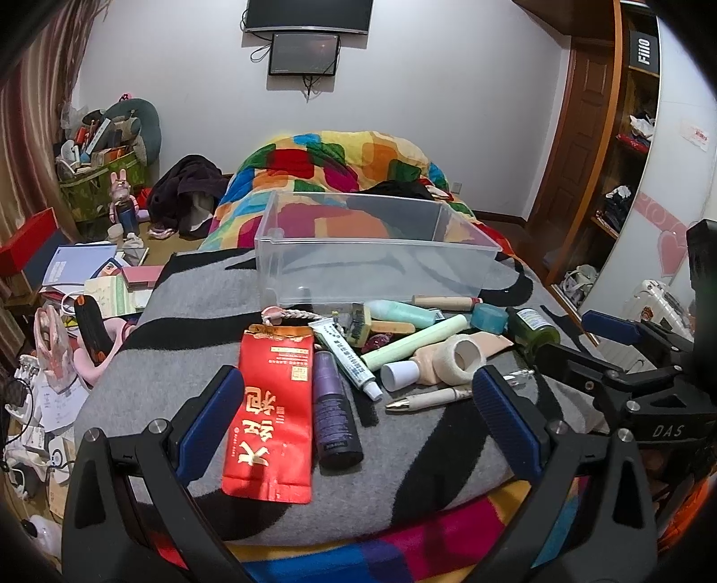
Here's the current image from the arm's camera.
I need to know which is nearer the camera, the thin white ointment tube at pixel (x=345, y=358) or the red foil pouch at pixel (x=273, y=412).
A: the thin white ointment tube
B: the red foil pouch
B

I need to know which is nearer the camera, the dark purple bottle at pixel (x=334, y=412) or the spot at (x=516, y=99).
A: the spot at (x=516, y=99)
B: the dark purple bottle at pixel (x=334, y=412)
B

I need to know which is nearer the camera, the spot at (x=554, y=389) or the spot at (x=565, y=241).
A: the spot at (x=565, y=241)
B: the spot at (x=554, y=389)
B

